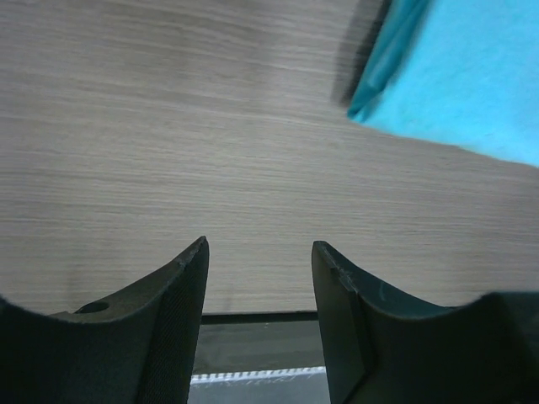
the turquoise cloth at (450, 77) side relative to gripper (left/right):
Right.
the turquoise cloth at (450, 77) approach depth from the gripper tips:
10.6 cm.
